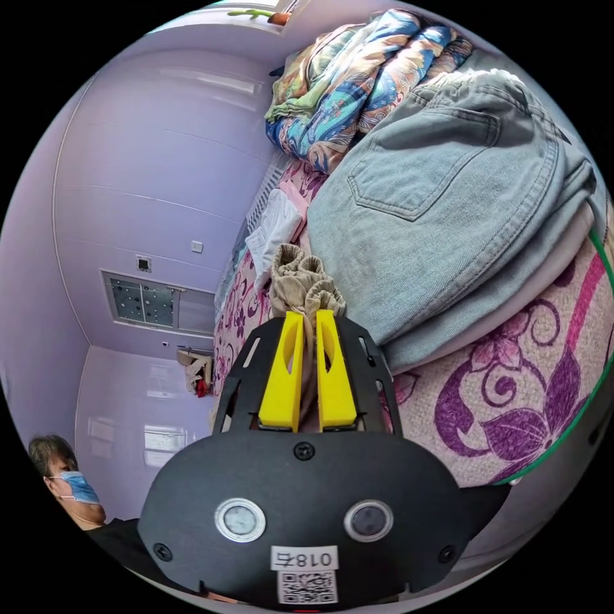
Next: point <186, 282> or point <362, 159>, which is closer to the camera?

point <362, 159>

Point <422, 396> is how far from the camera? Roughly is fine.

16 centimeters

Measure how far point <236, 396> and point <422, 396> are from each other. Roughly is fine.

19 centimeters

